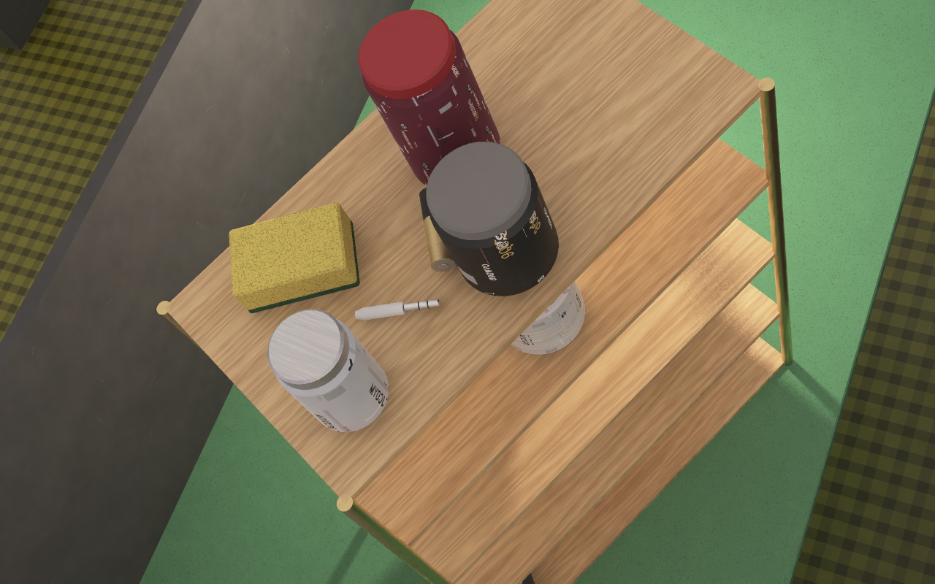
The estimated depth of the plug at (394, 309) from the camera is 100 cm.
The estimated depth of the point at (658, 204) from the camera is 116 cm.
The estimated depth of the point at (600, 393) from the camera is 125 cm.
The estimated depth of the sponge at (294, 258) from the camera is 102 cm.
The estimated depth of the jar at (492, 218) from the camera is 90 cm.
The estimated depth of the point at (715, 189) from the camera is 115 cm.
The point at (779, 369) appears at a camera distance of 153 cm.
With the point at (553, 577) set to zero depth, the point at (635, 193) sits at -48 cm.
